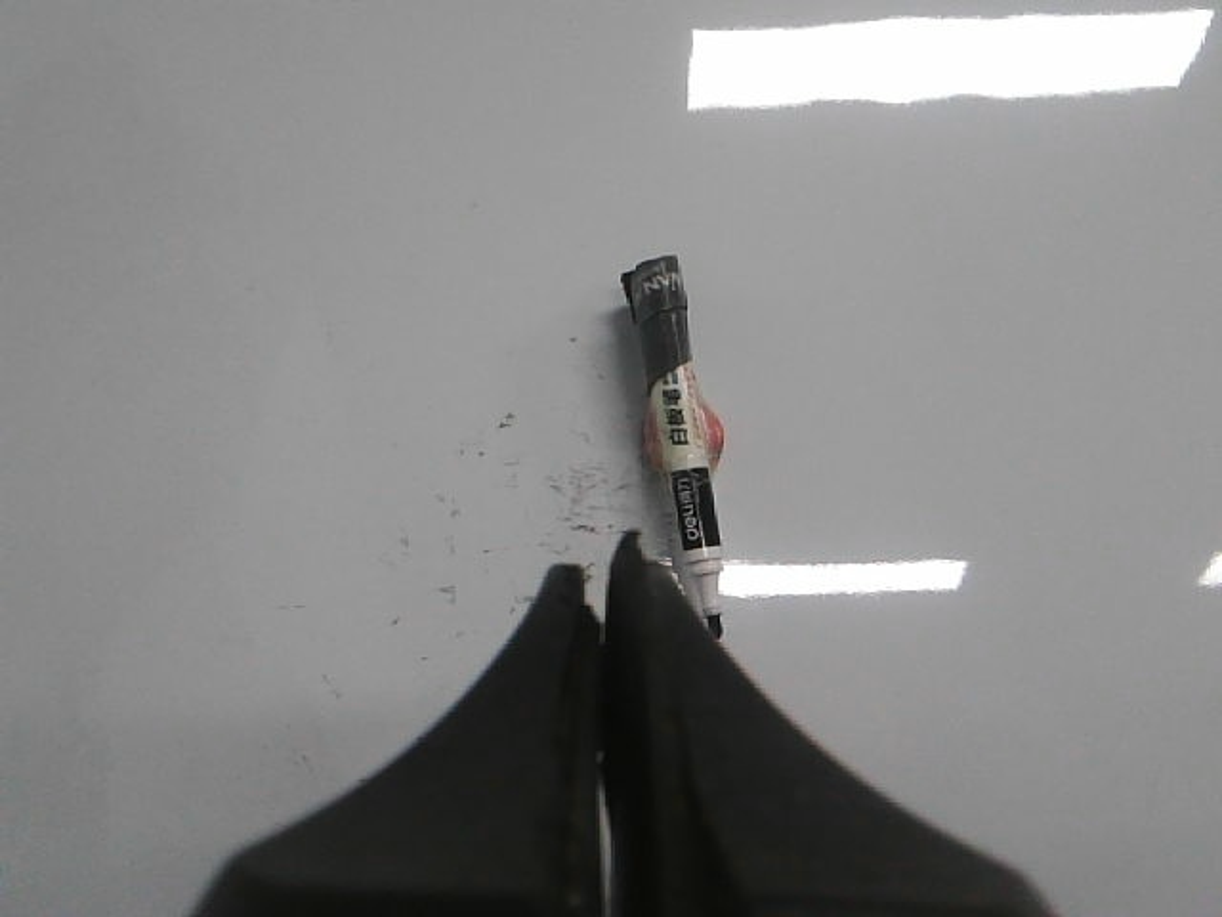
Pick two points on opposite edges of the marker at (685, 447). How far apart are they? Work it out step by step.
Real span: about 2.8 cm
Edges: (648, 453), (722, 442)
Span in the image = sqrt((722 - 648)^2 + (453 - 442)^2) = 75 px
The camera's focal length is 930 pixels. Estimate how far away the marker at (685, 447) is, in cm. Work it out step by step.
Depth = focal length * real span / span in the image = 930 * 2.8 / 75 = 34.7 cm
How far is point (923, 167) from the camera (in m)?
0.382
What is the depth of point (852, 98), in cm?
38.7
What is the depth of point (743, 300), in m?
0.369
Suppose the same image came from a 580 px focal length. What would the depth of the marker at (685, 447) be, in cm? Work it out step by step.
Depth = focal length * real span / span in the image = 580 * 2.8 / 75 = 21.7 cm
